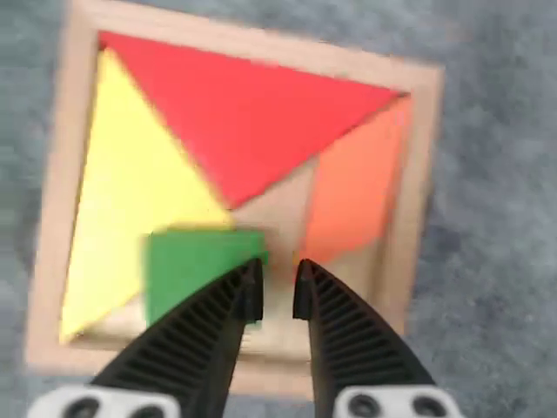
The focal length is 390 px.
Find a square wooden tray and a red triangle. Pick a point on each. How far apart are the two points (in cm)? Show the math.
Square wooden tray: pixel (418, 201), depth ≈ 13.8 cm
Red triangle: pixel (251, 104), depth ≈ 13.2 cm
Difference across the image ≈ 6.6 cm
Depth difference = 13.8 − 13.2 = 0.6 cm
Total distance = √(difference across the image² + depth difference²) = √(6.6² + 0.6²) = 6.6 cm
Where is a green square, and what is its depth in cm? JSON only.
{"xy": [191, 265], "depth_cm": 12.9}
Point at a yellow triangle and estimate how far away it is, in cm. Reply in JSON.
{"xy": [130, 182], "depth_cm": 13.1}
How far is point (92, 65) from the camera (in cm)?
12.8
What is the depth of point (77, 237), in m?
0.130
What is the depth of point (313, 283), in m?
0.113
